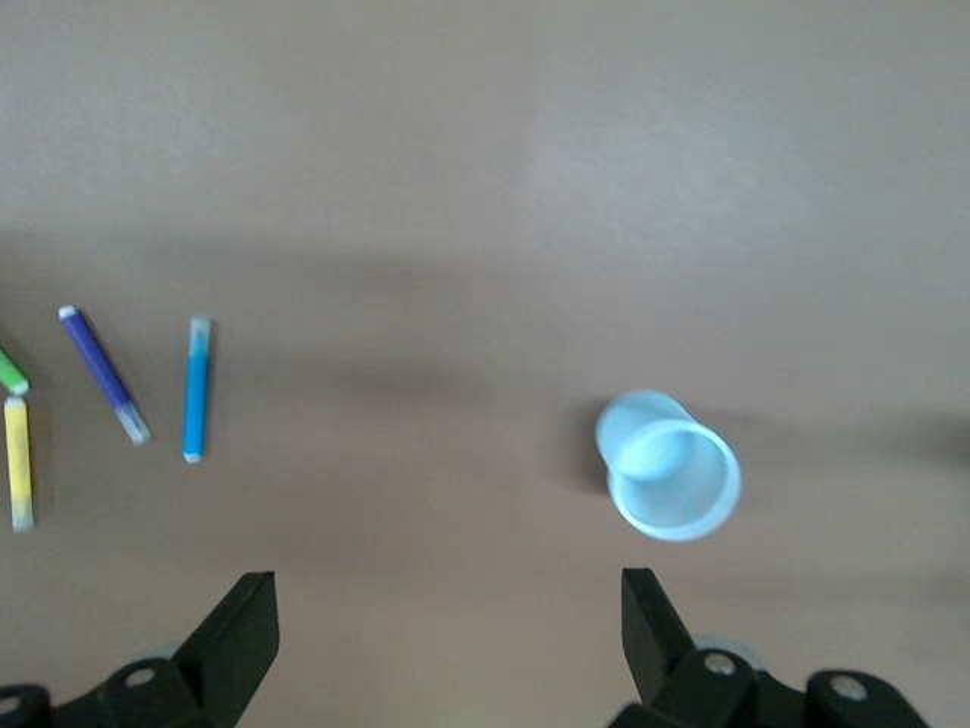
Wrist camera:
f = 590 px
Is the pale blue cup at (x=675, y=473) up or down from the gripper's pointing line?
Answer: Down.
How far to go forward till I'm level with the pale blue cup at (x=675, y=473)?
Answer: Approximately 331 millimeters.
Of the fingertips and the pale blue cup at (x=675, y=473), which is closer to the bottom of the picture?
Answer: The fingertips.
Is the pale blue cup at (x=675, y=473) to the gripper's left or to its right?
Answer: Right.
